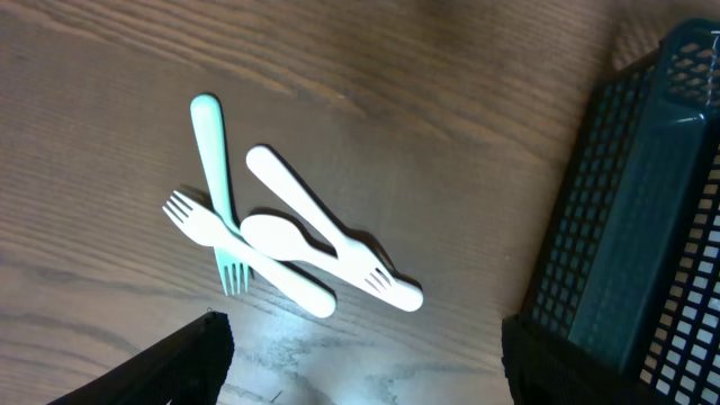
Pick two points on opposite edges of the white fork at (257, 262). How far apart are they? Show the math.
Physical size ≈ 16.0 cm
Edge pixels: (167, 202), (331, 312)
Size in the image = √((331 - 167)² + (312 - 202)²) = 197 px
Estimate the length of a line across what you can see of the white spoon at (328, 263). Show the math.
Physical size ≈ 15.9 cm
Edge pixels: (243, 221), (417, 308)
Size in the image = √((417 - 243)² + (308 - 221)²) = 195 px
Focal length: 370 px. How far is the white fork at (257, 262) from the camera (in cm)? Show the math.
Distance from the camera = focal length × physical size / size in the image = 370 × 16.0 / 197 = 30.1 cm
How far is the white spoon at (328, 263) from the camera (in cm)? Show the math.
Distance from the camera = focal length × physical size / size in the image = 370 × 15.9 / 195 = 30.2 cm
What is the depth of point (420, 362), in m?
0.314
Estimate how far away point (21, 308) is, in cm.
30.0
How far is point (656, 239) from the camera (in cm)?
30.7
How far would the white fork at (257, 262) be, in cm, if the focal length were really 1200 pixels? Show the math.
Distance from the camera = focal length × physical size / size in the image = 1200 × 16.0 / 197 = 97.5 cm
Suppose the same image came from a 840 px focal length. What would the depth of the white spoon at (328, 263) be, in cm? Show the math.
Distance from the camera = focal length × physical size / size in the image = 840 × 15.9 / 195 = 68.5 cm
